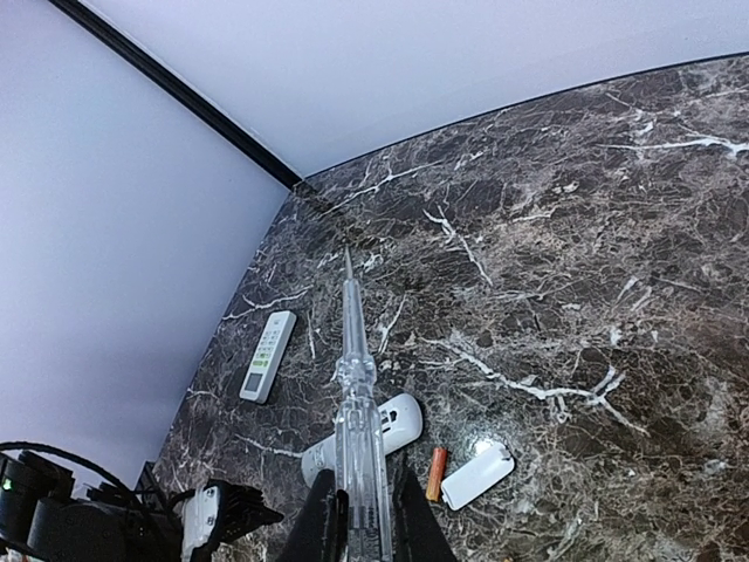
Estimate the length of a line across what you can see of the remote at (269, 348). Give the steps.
Actual size ~ 13.4 cm
Endpoints: (251, 399), (284, 311)
Size in the image = sqrt((284 - 251)**2 + (399 - 311)**2) = 94 px
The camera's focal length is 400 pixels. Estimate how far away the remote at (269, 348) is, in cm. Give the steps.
Distance from the camera = focal length * actual size / size in the image = 400 * 13.4 / 94 = 57.0 cm
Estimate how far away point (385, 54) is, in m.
0.526
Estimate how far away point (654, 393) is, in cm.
20.9
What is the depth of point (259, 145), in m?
0.871
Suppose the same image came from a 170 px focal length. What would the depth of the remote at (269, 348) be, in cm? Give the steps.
Distance from the camera = focal length * actual size / size in the image = 170 * 13.4 / 94 = 24.2 cm
